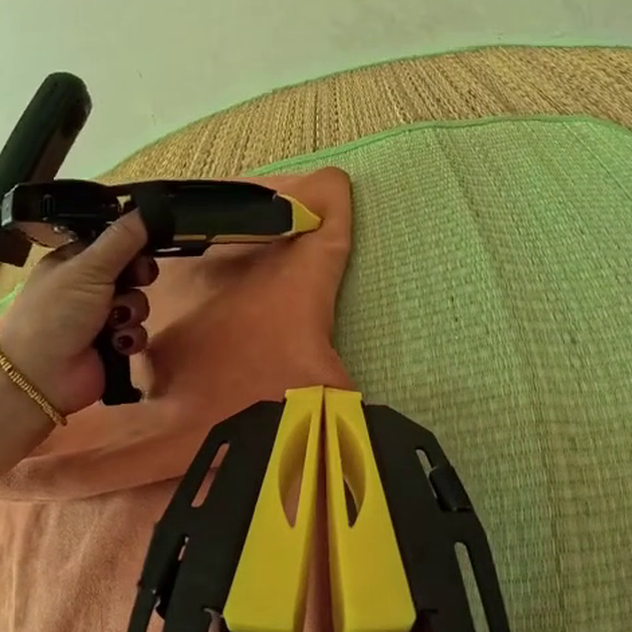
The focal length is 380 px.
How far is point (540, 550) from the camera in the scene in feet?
0.392

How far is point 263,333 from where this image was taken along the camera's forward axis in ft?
0.735

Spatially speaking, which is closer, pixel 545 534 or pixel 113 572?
pixel 545 534

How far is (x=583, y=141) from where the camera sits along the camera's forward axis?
0.283 metres

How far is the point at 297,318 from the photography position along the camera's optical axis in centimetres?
22.1

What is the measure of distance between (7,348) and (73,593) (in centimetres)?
17.3

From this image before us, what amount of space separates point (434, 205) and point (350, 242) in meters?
0.070

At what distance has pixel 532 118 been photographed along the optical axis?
1.064 feet

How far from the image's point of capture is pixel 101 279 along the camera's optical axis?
0.169m

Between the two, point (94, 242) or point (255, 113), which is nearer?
point (94, 242)

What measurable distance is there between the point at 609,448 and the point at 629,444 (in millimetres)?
12

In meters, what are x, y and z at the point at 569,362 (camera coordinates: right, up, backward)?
(0.132, -0.019, -0.168)

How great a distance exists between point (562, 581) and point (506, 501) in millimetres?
44

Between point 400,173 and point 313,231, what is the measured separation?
0.360 feet

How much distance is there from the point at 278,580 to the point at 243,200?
195 millimetres

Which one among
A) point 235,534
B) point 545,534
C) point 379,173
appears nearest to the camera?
point 235,534

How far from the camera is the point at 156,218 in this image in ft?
0.597

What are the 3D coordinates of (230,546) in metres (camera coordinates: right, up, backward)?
(-0.017, -0.044, -0.063)

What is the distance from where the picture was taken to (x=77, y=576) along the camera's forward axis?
0.183 metres

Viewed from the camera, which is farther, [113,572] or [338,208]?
[338,208]

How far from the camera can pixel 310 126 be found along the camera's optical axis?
444mm

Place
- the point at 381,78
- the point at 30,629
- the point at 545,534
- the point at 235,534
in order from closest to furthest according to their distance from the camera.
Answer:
the point at 235,534 < the point at 545,534 < the point at 30,629 < the point at 381,78

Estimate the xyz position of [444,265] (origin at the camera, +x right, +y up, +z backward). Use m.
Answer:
(0.082, 0.035, -0.235)
